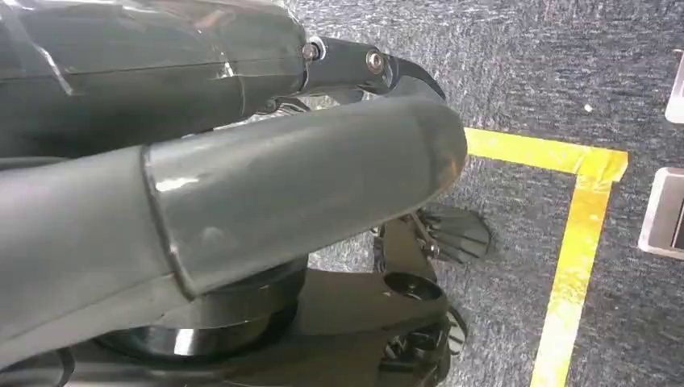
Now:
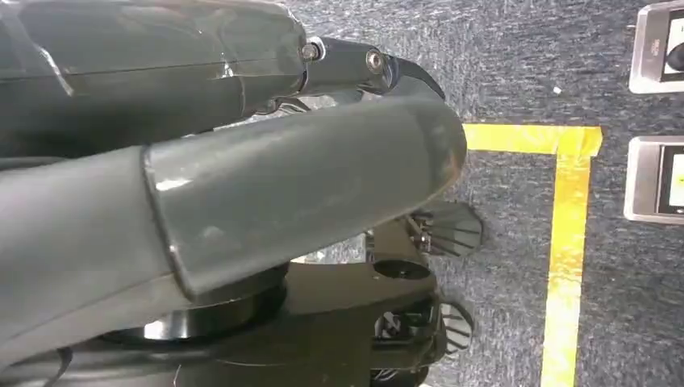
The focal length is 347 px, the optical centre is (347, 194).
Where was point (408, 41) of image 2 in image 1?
[438, 37]
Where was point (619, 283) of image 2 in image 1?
[622, 312]
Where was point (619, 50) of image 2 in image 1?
[661, 74]
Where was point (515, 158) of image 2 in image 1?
[534, 173]
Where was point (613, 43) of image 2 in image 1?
[655, 66]
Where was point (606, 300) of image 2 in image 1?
[605, 327]
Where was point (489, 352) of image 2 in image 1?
[479, 361]
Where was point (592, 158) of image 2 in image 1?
[614, 183]
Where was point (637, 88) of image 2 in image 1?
[673, 116]
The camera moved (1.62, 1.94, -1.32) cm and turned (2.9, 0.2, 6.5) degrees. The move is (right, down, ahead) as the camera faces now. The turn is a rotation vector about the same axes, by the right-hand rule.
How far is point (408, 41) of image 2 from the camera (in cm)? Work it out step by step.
Same point in image 1: (438, 37)
Lens distortion: small
With the camera's turn undone = (438, 37) rotated by (-2.9, -0.2, -6.5) degrees = (418, 49)
Shift in x = 418 - 408 = 10 px
Pixels from centre = 418 - 347 = 71 px
Depth = (focal length * move right - pixels from centre * move ahead) / shift = (347 * 1.62 - 71 * (-1.32)) / 10 = (562.14 - (-93.72)) / 10 = 655.86 / 10 = 65.6 cm
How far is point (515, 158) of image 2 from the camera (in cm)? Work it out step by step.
Same point in image 1: (534, 173)
Lens distortion: small
With the camera's turn undone = (534, 173) rotated by (-2.9, -0.2, -6.5) degrees = (529, 170)
Shift in x = 529 - 515 = 14 px
Pixels from centre = 529 - 347 = 182 px
Depth = (focal length * move right - pixels from centre * move ahead) / shift = (347 * 1.62 - 182 * (-1.32)) / 14 = (562.14 - (-240.24)) / 14 = 802.38 / 14 = 57.3 cm
